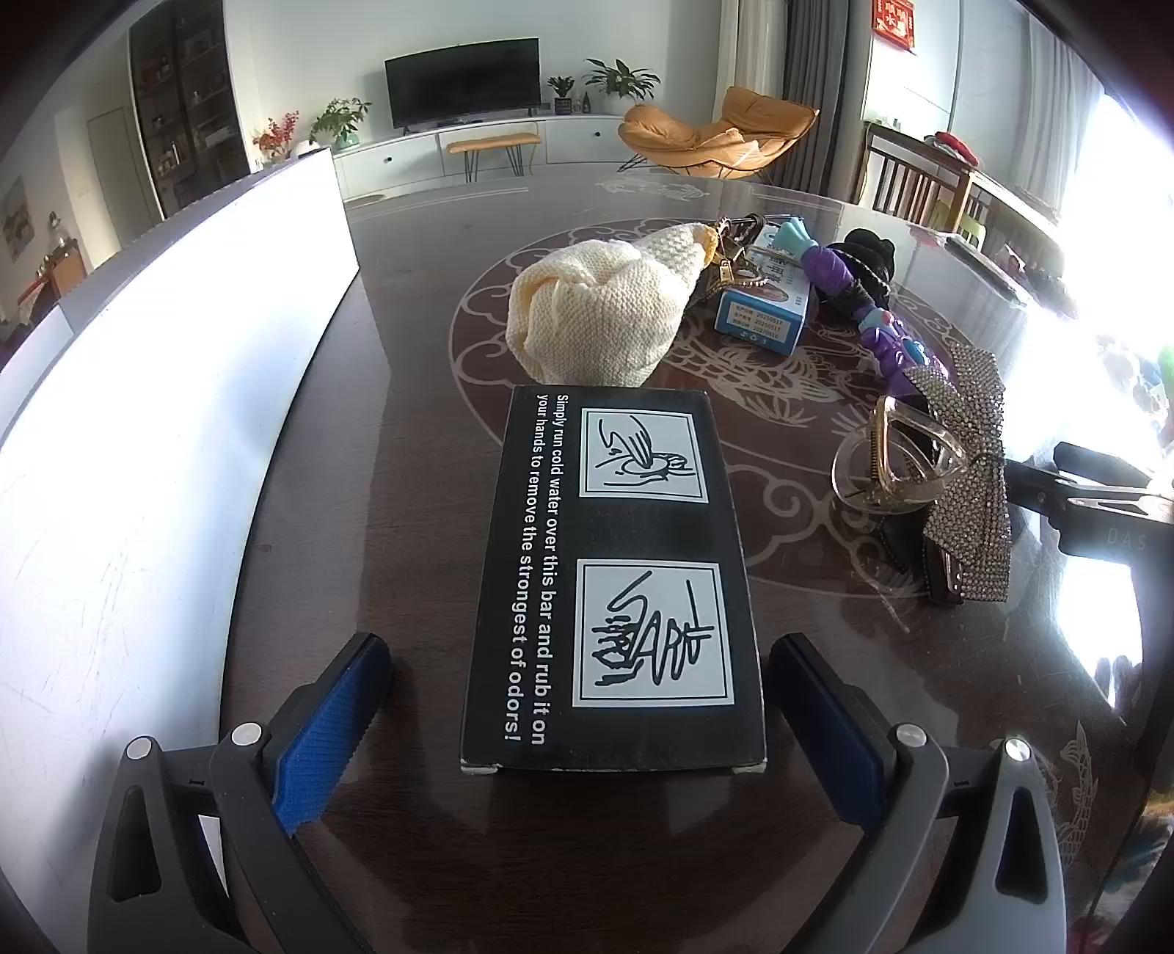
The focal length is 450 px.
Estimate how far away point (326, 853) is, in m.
0.08
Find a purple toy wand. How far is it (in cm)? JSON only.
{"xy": [881, 337], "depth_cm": 17.8}
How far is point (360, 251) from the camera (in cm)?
31.1
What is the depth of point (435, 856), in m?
0.09
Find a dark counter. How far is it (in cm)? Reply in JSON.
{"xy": [410, 454], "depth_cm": 16.6}
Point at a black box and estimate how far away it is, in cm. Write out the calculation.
Pixel: (613, 579)
Opposite edges: (483, 579), (745, 576)
Size in the image = sqrt((745 - 483)**2 + (579 - 576)**2) = 262 px
Actual size ~ 6.2 cm
Depth = focal length * actual size / size in the image = 450 * 6.2 / 262 = 10.6 cm
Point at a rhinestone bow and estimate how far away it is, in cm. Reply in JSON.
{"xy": [965, 477], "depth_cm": 10.2}
